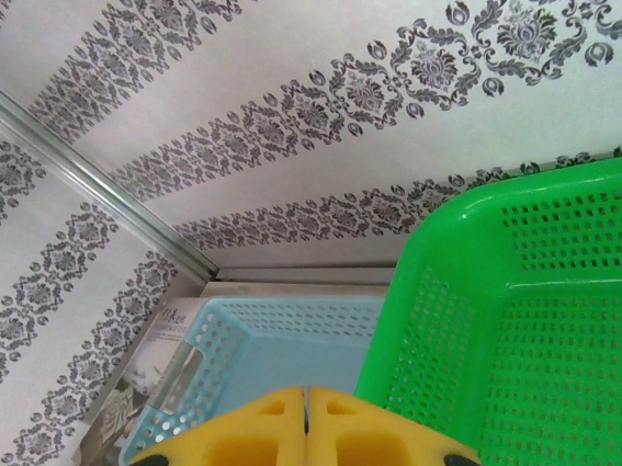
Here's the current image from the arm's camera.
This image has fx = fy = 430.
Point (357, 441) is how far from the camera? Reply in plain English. Depth: 70 millimeters.
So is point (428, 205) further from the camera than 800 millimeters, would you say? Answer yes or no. no
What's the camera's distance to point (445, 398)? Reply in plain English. 325 millimeters.
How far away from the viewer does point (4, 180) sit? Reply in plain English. Looks like 606 millimeters.
